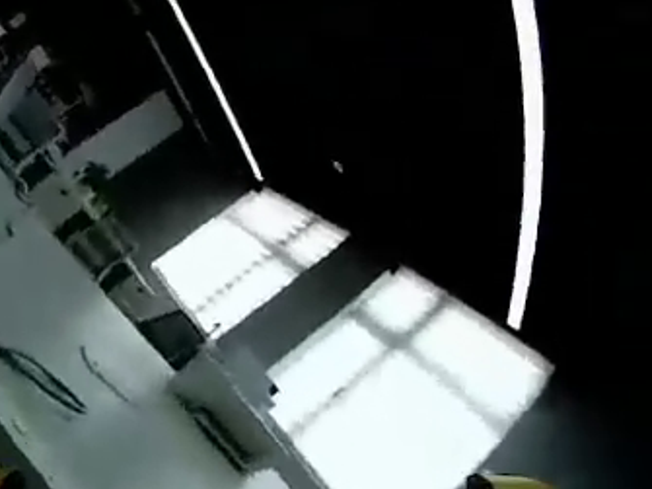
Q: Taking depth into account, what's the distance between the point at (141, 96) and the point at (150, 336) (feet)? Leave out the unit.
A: 12.3
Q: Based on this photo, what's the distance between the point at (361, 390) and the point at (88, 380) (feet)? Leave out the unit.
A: 8.9
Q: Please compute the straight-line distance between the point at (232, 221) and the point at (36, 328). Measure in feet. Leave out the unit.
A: 14.7
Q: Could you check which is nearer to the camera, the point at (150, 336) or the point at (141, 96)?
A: point at (150, 336)
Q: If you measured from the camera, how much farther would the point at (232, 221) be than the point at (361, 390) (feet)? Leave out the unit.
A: 6.1
